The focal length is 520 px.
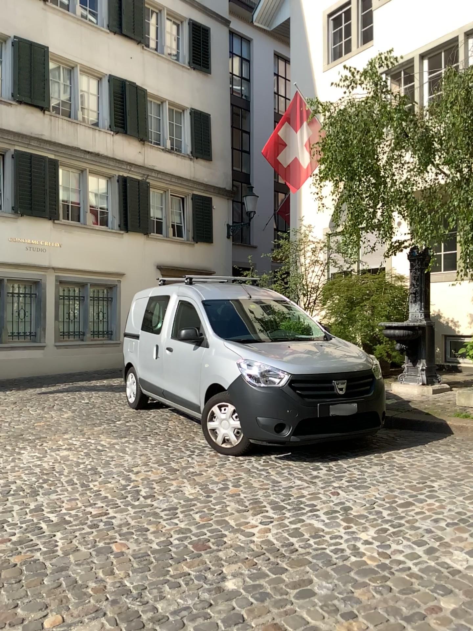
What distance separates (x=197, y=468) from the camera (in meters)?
4.48

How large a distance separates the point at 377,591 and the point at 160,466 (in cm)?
245

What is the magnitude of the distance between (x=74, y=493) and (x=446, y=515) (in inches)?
102

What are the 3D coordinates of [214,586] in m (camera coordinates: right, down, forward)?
(-0.11, 1.35, 2.60)

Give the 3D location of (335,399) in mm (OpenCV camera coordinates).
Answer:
(926, 813, 4977)

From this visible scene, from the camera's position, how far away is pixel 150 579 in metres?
2.69

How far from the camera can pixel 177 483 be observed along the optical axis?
13.5 feet

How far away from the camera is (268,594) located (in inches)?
98.7

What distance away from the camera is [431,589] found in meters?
2.50

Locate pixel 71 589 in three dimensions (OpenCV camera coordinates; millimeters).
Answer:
(-827, 1371, 2611)

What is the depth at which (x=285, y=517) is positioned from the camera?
339cm

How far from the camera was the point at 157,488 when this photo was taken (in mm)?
4004

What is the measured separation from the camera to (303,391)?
193 inches

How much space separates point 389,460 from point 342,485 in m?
0.77

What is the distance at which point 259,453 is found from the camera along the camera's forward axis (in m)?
4.91
